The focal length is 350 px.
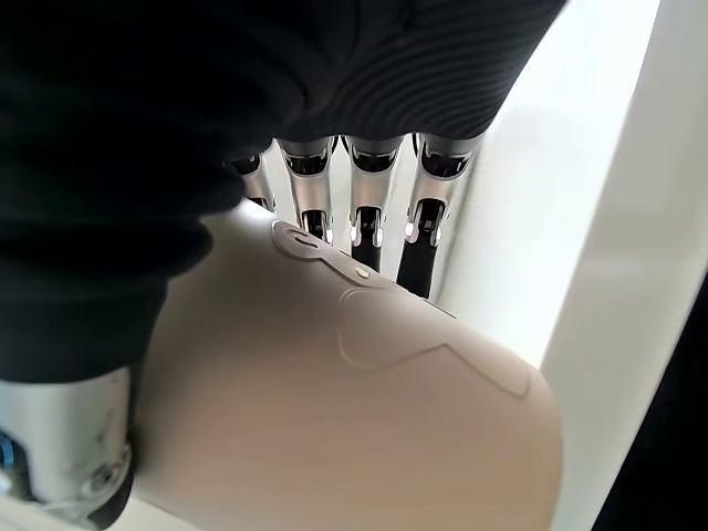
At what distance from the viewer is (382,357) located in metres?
0.084

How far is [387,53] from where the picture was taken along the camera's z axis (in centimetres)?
6.1

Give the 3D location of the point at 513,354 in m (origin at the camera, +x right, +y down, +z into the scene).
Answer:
(0.052, 0.021, 0.103)

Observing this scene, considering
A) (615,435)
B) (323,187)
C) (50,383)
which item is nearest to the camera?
(50,383)

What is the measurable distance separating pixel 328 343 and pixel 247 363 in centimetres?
1.9

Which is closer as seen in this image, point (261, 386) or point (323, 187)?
point (261, 386)

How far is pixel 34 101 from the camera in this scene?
37 mm

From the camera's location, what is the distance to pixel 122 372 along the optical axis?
0.061m

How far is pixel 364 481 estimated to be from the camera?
76 millimetres

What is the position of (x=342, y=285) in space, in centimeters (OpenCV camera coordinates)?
(0.1, 0.1, 9.0)

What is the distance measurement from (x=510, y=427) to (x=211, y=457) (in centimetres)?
7.0

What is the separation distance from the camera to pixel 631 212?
6.11 inches

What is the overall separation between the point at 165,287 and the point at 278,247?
0.033m

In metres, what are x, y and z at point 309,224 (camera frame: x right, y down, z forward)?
(-0.013, -0.027, 0.162)

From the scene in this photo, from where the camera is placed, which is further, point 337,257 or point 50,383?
point 337,257

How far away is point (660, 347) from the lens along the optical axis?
0.558ft

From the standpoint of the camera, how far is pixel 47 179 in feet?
0.132

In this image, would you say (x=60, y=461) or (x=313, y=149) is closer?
(x=60, y=461)

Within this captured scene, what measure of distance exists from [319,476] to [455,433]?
0.108 feet

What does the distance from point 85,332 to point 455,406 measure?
0.076 meters

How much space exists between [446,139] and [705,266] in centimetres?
15.2

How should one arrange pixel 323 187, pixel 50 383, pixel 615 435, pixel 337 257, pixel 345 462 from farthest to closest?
1. pixel 615 435
2. pixel 323 187
3. pixel 337 257
4. pixel 345 462
5. pixel 50 383

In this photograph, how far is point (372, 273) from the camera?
0.101 metres
